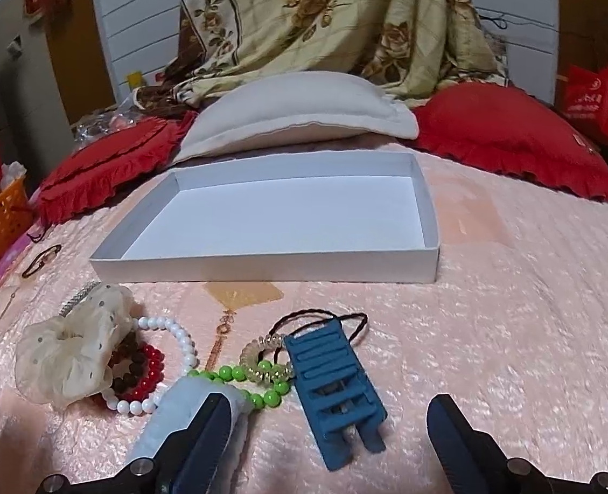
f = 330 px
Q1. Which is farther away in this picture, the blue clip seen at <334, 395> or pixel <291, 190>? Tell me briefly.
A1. Looks like pixel <291, 190>.

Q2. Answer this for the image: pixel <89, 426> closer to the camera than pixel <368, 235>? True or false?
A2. true

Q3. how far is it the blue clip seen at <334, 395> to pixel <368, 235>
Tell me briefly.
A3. About 194 millimeters.

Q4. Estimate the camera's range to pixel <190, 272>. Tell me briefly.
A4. Looks like 280 millimeters.

